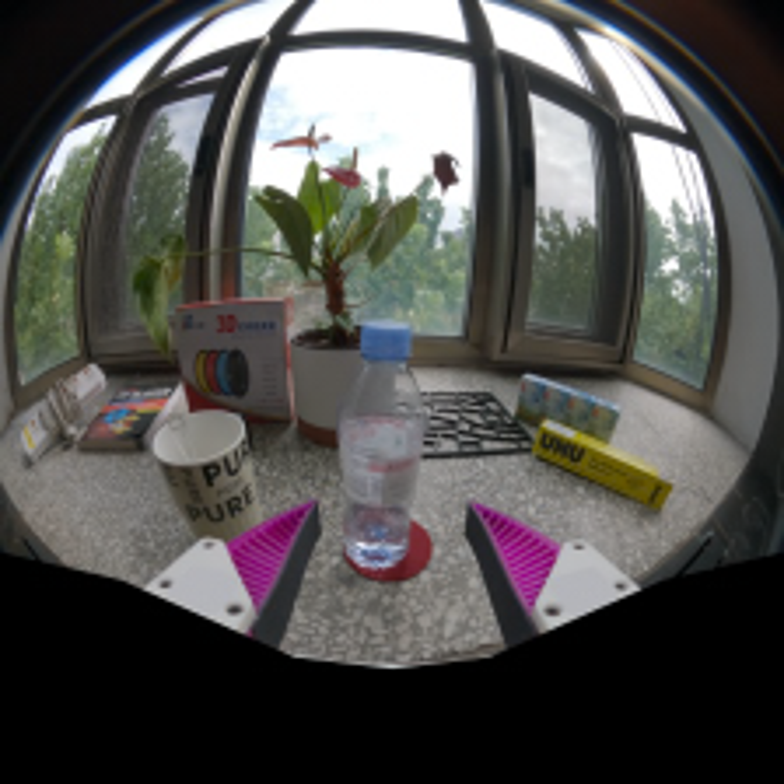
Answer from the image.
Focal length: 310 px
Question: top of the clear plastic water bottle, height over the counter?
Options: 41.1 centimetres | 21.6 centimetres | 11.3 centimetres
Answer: 21.6 centimetres

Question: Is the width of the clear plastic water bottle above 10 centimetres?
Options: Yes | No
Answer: No

